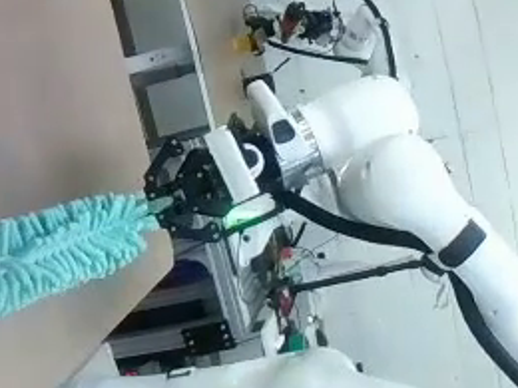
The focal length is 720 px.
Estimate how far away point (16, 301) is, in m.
0.560
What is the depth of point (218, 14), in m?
2.142
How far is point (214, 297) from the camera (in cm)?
191.4
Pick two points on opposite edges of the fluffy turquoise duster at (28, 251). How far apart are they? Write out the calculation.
Physical span ≈ 6.8 cm
Opposite edges: (15, 218), (45, 294)
Apparent span = √((45 − 15)² + (294 − 218)²) = 82 px
